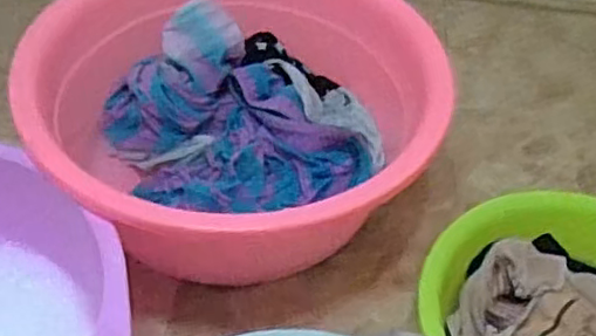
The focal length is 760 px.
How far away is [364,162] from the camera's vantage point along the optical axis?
0.901 meters

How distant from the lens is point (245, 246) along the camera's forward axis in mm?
853

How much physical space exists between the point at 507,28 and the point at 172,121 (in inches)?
22.53

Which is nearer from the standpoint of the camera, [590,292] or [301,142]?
[590,292]

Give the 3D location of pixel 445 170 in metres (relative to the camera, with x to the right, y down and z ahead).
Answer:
(0.189, 0.003, 0.983)

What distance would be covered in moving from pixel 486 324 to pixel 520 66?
0.493m

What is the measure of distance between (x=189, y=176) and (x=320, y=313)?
0.219 meters

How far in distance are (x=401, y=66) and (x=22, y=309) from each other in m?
0.501

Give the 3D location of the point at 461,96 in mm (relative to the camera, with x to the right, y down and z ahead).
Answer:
(230, -100, 1081)

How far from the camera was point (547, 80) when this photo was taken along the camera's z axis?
3.680ft

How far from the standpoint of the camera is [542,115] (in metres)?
1.060

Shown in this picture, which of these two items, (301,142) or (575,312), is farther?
(301,142)

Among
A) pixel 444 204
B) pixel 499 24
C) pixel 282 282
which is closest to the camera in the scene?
pixel 282 282

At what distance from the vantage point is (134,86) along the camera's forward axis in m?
0.909

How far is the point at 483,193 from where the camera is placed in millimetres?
986

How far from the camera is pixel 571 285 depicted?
2.671ft

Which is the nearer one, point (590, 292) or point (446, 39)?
point (590, 292)

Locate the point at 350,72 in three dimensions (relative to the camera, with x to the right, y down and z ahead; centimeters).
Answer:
(6.6, -12.2, 97.1)

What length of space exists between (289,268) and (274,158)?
5.19 inches

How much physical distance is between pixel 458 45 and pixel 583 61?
0.595 feet

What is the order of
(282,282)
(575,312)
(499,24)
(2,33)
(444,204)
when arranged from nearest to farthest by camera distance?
(575,312)
(282,282)
(444,204)
(2,33)
(499,24)

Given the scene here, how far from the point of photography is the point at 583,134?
105.2 cm

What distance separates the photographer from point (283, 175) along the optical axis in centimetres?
89.2
